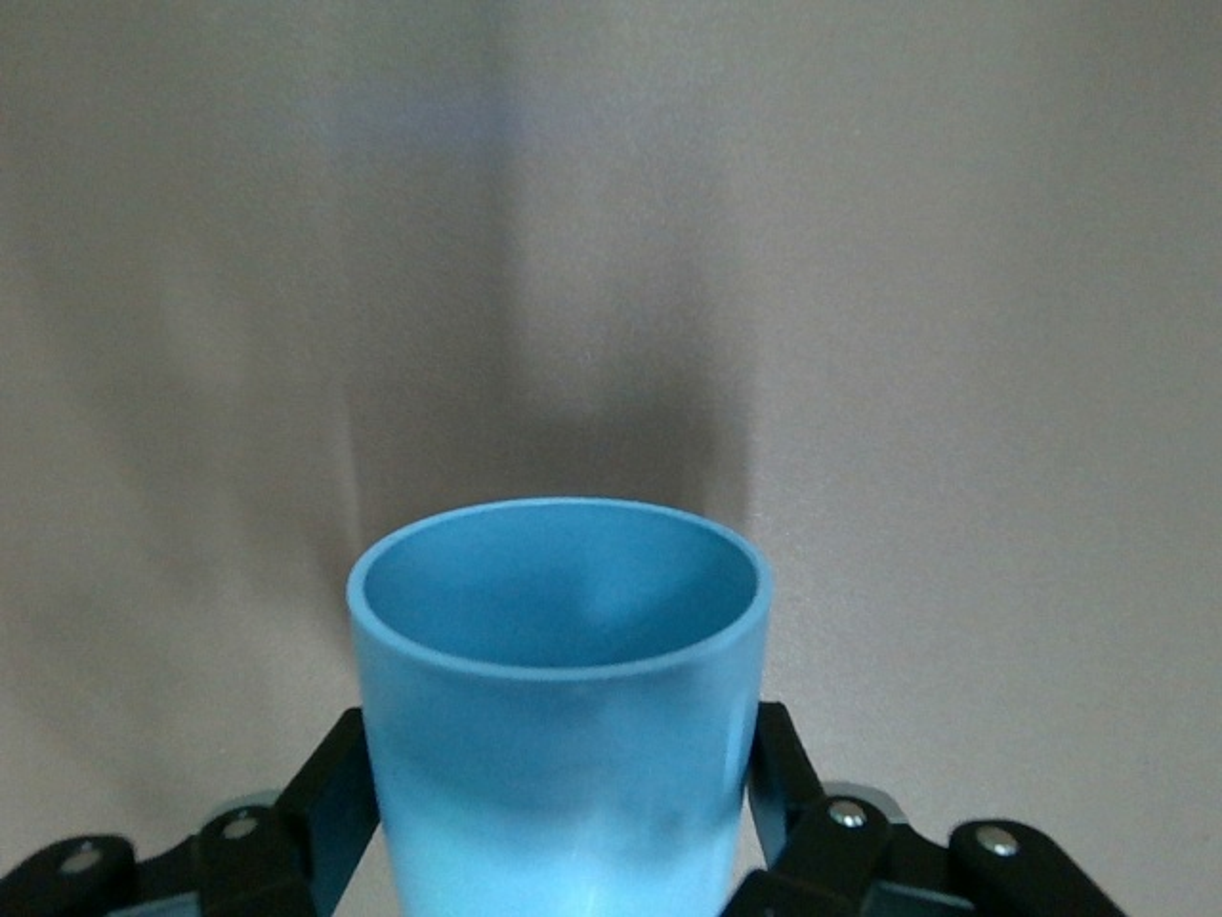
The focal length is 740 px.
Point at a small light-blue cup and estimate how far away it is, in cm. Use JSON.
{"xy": [562, 648], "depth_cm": 17.6}
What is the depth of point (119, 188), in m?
0.156
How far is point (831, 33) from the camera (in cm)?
16.3
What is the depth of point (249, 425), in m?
0.164
